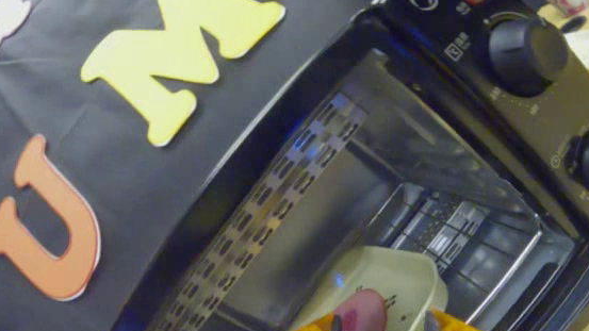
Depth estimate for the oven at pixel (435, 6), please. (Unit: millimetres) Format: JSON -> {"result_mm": 109}
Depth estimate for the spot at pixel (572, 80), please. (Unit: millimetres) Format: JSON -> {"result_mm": 115}
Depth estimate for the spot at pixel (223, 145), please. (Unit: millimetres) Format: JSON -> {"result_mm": 575}
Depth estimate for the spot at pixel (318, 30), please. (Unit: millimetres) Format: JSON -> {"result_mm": 569}
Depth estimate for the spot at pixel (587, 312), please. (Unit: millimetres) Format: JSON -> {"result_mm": 120}
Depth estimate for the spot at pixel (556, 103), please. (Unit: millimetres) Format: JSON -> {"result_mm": 115}
